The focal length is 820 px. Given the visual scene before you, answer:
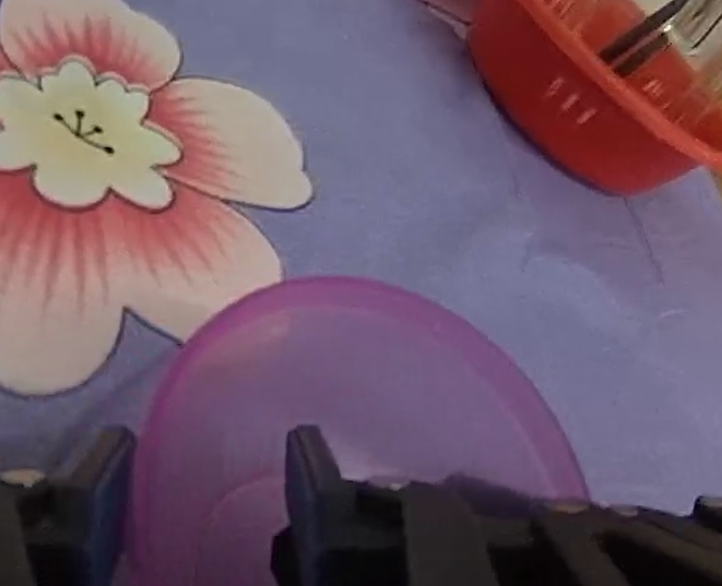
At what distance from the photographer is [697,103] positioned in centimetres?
41.9

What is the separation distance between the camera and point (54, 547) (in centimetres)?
9.3

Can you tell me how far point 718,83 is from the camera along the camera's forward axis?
41.2 centimetres

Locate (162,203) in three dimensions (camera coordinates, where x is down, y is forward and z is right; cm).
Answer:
(-2.6, 23.0, -5.7)

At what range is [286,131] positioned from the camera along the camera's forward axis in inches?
11.24

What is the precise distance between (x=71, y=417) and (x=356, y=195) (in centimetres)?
14.3

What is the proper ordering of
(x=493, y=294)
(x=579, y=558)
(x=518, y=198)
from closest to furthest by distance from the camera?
(x=579, y=558) → (x=493, y=294) → (x=518, y=198)

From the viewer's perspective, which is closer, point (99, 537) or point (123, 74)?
point (99, 537)

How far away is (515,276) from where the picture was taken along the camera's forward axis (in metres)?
0.315

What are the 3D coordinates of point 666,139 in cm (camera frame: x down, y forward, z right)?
(-6.8, 35.0, 14.1)

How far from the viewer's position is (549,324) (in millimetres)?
309

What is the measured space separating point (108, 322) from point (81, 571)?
108 millimetres

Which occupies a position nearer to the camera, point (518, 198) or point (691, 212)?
point (518, 198)

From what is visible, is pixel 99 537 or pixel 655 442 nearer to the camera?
pixel 99 537

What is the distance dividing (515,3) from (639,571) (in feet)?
1.064

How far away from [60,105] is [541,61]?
22.9cm

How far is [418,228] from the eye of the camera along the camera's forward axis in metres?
0.296

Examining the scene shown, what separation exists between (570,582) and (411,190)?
235 millimetres

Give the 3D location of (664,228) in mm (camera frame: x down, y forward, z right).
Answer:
(-34, 438, 173)

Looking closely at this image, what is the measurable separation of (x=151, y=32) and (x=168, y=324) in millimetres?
127

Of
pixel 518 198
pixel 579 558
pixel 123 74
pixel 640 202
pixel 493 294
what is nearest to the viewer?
pixel 579 558

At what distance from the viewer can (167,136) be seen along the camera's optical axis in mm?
251

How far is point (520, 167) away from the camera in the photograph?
0.377m
